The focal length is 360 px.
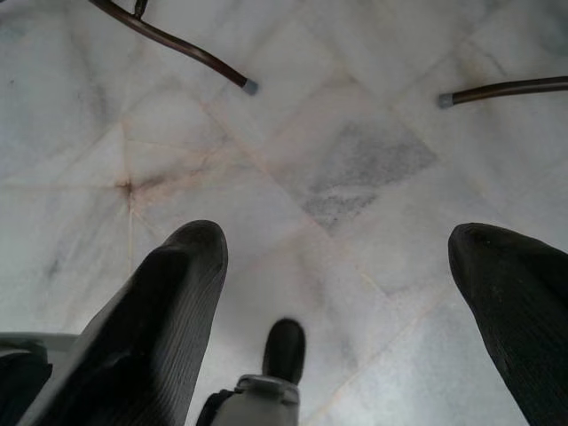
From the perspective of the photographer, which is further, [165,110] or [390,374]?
[165,110]

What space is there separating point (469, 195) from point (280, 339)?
42.7cm

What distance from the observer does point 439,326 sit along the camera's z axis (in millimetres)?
617

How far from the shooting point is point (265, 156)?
0.698m

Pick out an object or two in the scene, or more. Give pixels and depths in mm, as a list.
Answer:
- floor [355,169]: 674 mm

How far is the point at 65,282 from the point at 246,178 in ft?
1.368

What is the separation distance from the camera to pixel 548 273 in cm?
6.6

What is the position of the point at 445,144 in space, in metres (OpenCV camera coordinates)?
(0.302, -0.122, 0.666)

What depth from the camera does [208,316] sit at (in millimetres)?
85

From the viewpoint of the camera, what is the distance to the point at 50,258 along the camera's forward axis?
0.719 m

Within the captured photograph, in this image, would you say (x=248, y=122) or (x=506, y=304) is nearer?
(x=506, y=304)

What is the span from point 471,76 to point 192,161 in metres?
0.577

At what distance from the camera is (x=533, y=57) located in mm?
729

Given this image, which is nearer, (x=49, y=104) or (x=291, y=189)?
(x=291, y=189)

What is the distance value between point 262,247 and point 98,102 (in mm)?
487

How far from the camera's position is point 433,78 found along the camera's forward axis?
69.7 centimetres

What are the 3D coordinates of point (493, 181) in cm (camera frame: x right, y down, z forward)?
(37.9, -5.1, 64.7)

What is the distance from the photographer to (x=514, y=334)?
7.1 centimetres
